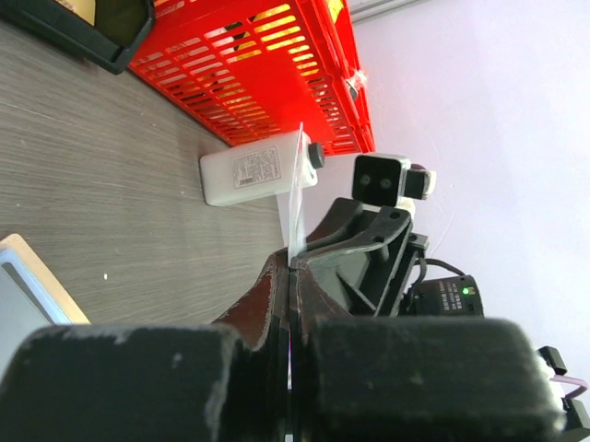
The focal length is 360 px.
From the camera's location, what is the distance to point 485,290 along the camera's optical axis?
715 millimetres

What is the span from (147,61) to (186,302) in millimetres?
279

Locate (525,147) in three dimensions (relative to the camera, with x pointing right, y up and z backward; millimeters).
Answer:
(453, 148, -707)

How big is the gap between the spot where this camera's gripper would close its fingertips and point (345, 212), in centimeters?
12.6

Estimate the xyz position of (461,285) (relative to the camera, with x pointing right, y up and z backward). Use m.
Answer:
(0.136, -0.052, -0.296)

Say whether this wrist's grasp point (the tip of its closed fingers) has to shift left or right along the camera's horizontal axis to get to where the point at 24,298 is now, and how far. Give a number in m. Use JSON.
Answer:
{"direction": "left", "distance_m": 0.188}

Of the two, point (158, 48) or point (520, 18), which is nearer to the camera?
point (158, 48)

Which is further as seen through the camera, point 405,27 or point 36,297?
point 405,27

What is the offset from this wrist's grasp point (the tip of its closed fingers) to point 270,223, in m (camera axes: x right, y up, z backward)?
(-0.050, 0.017, -0.617)

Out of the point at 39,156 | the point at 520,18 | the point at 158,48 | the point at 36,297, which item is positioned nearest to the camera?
the point at 36,297

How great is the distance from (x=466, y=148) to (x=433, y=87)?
15.0 centimetres

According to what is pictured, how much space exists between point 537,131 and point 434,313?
601 mm

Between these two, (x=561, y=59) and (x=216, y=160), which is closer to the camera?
(x=216, y=160)

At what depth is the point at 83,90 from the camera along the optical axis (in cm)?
34.7

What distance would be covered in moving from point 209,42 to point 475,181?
593mm

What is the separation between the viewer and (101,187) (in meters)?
0.348

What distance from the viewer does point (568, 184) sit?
2.229ft

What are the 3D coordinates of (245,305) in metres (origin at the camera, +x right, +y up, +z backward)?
(-0.013, -0.021, -0.094)

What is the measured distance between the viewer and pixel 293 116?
0.529 m

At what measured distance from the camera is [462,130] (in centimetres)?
74.8

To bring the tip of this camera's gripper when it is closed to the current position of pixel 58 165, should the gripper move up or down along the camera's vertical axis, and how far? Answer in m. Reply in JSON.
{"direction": "up", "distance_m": 0.068}

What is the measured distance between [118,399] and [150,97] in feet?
1.578

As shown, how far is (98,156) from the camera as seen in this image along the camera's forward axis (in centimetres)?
35.0

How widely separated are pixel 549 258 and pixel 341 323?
812 mm

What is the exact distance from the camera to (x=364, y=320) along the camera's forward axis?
0.035 metres

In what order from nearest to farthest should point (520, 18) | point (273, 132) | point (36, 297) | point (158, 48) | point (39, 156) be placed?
point (36, 297)
point (39, 156)
point (158, 48)
point (273, 132)
point (520, 18)

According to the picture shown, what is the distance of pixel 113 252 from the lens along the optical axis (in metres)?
0.346
